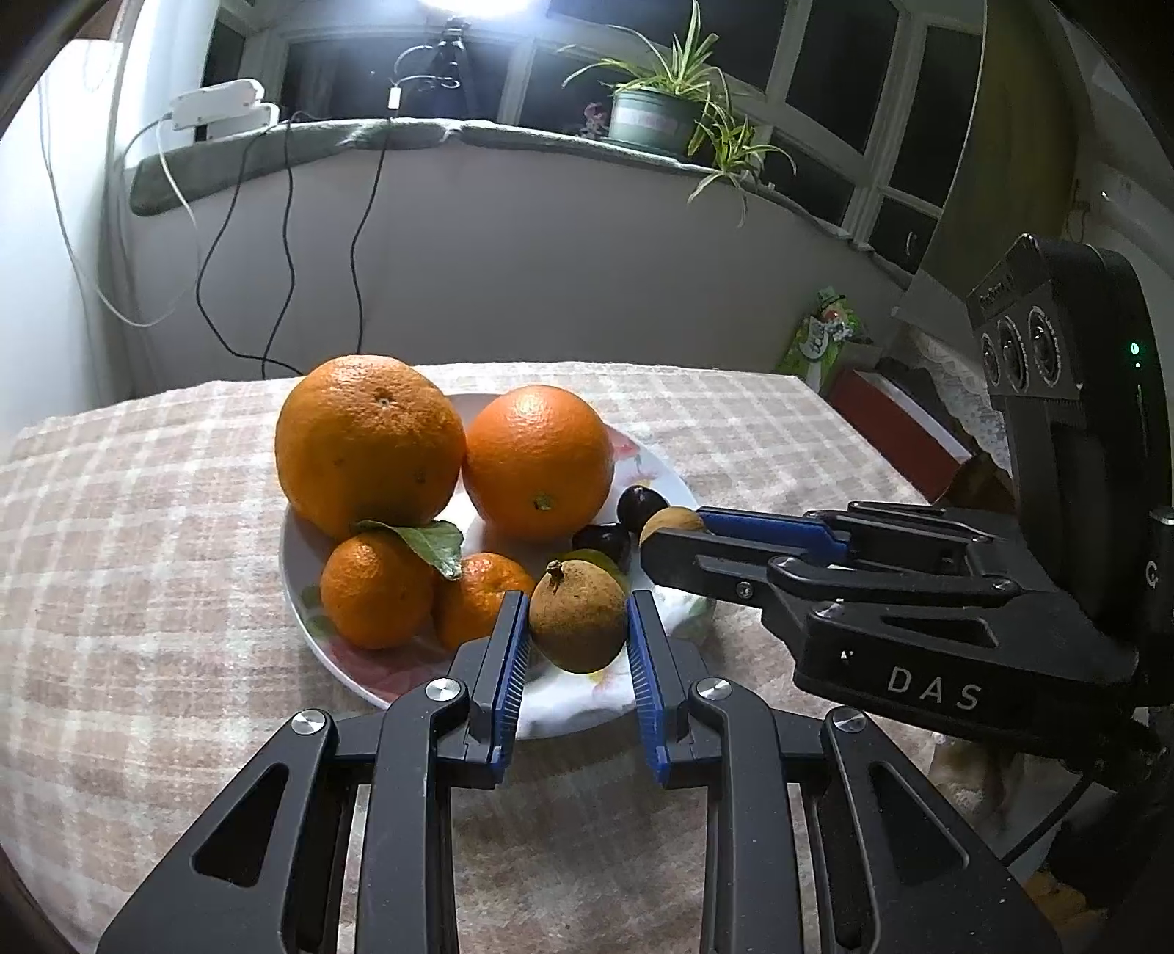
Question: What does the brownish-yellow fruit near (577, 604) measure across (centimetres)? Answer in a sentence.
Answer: The brownish-yellow fruit near (577, 604) has a width of 2.5 cm.

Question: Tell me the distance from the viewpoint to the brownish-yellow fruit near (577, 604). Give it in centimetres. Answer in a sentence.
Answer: The brownish-yellow fruit near (577, 604) has a depth from the camera of 10.9 cm.

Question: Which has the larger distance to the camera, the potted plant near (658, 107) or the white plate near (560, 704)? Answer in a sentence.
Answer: Checking the potted plant near (658, 107) against the white plate near (560, 704), the farther from the camera turns out to be the potted plant.

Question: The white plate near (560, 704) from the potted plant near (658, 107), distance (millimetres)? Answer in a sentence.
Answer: Measured in 3D, the distance from the white plate near (560, 704) to the potted plant near (658, 107) is 718 mm.

